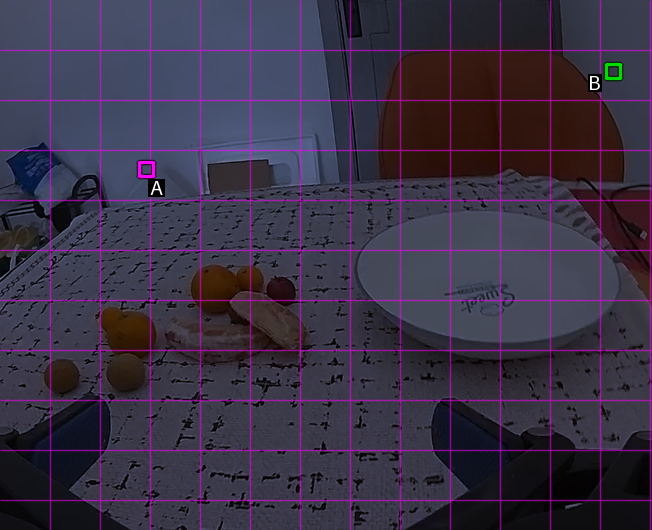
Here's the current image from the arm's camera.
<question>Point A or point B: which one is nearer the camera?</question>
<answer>point B</answer>
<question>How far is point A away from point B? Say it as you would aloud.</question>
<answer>one hundred seventy-seven centimetres</answer>
